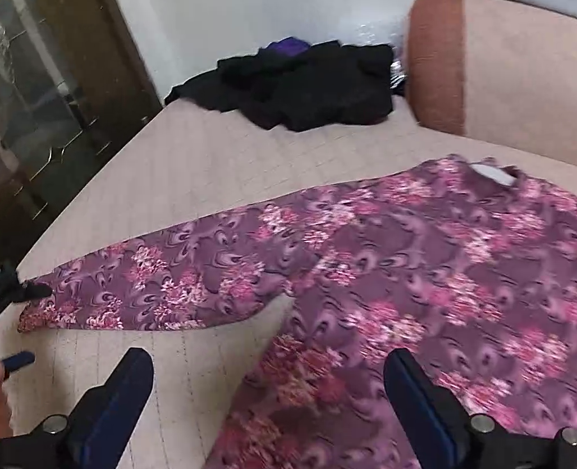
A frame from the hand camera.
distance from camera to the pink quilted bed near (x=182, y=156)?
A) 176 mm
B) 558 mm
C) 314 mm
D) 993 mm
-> B
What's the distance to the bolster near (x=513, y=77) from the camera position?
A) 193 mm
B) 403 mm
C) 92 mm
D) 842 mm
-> B
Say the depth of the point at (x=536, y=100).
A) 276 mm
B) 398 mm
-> B
